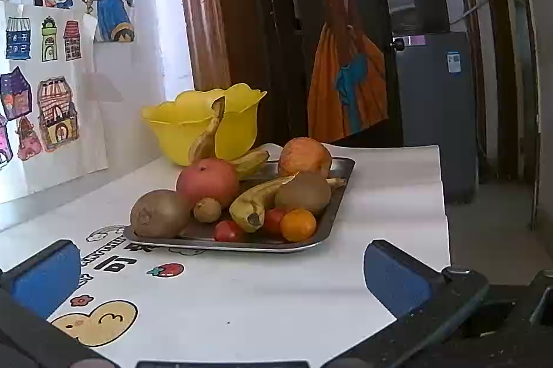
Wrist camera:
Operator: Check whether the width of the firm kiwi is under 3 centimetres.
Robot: No
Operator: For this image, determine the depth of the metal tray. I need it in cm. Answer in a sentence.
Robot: It's 38.1 centimetres away.
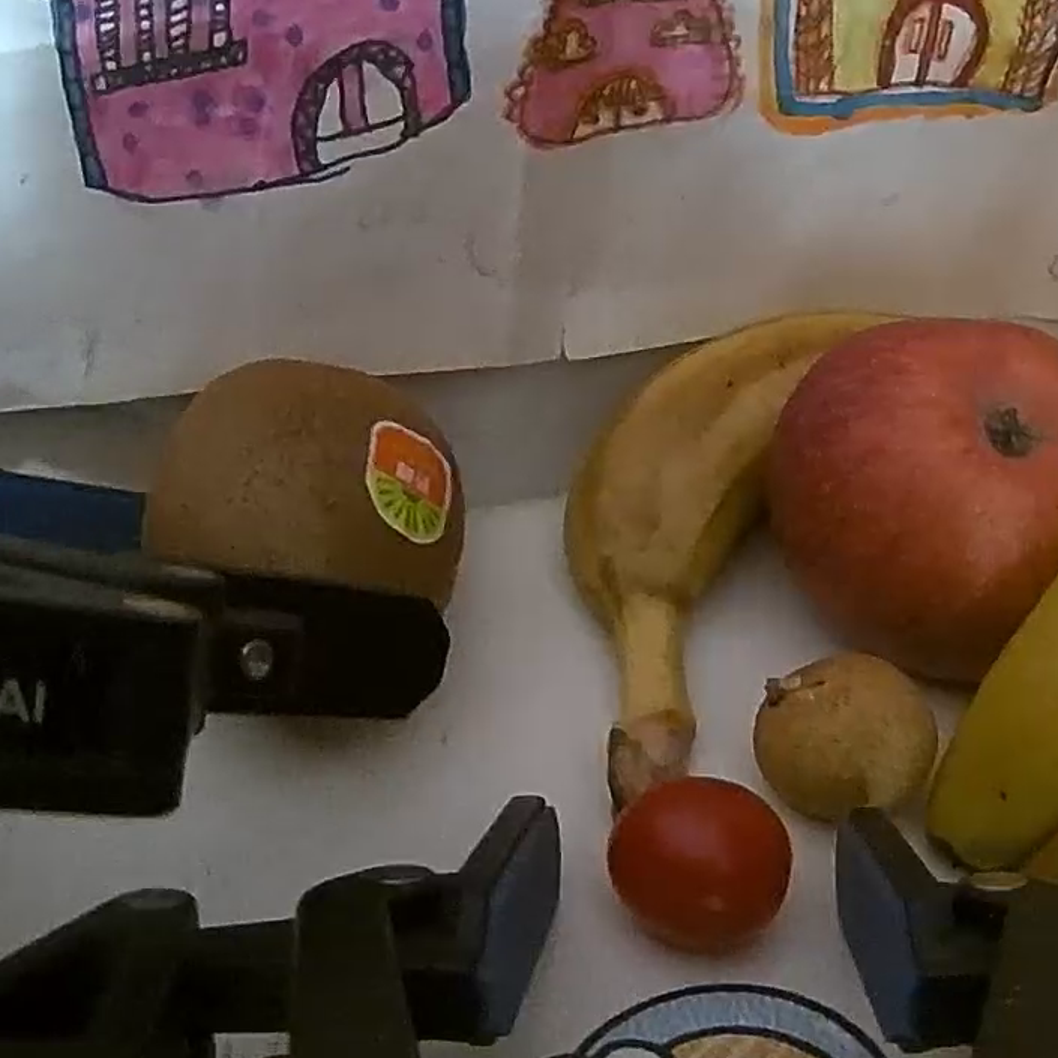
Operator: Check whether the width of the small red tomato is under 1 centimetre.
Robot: No
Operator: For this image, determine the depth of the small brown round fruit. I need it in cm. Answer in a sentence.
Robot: It's 17.0 centimetres away.
